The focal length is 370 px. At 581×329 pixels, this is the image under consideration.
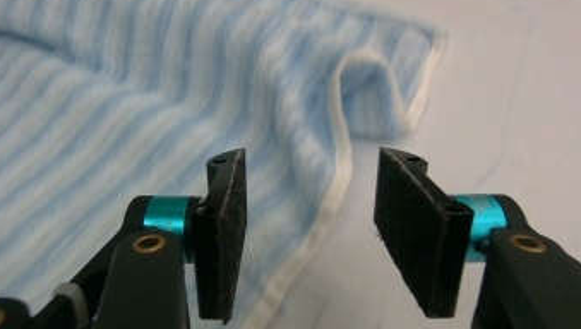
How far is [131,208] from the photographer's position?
0.265ft

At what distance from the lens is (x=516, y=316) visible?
0.058m

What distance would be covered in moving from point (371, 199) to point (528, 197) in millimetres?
64

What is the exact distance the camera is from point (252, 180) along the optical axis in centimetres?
15.8

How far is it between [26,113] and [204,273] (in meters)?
0.163

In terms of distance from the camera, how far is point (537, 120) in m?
0.177

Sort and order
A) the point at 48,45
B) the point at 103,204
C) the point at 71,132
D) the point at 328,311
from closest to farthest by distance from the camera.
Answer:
the point at 328,311
the point at 103,204
the point at 71,132
the point at 48,45

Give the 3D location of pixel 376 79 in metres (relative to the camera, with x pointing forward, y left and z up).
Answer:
(0.183, -0.041, 0.041)

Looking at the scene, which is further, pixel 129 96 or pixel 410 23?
pixel 410 23

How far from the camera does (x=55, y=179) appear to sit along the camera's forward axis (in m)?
0.156

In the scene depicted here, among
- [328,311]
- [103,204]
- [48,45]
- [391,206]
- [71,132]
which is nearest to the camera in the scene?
[391,206]

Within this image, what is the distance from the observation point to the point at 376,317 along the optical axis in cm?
12.8

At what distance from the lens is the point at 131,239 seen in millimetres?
68

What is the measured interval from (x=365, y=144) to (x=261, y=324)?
88 millimetres

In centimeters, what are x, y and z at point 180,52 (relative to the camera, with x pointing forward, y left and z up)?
(19.9, 5.9, 6.1)

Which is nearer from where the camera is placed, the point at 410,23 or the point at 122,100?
the point at 122,100

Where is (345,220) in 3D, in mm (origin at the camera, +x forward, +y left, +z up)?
(148, -21, -22)

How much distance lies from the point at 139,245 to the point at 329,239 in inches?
3.51

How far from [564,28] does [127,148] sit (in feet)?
0.800

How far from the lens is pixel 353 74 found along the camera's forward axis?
181mm

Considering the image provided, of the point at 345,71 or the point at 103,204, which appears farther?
the point at 345,71

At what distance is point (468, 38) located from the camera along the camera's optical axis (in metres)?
0.211

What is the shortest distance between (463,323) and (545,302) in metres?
0.083
